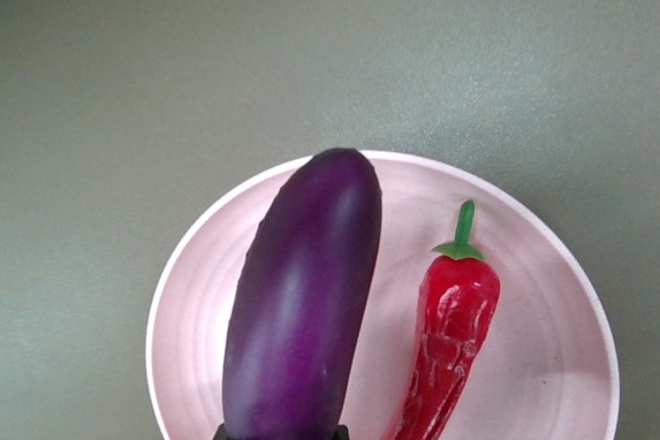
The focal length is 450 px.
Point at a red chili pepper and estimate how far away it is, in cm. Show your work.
Location: (444, 346)
Edge pixels: (415, 338), (475, 358)
Size in the image = sqrt((475 - 415)^2 + (358 - 338)^2) = 63 px
Real size ≈ 2.4 cm
Distance = focal length * real size / size in the image = 450 * 2.4 / 63 = 17.1 cm
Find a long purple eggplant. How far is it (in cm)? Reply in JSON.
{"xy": [300, 333], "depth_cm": 11.7}
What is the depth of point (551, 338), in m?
0.175
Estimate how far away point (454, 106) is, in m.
0.178
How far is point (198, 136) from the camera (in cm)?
20.7
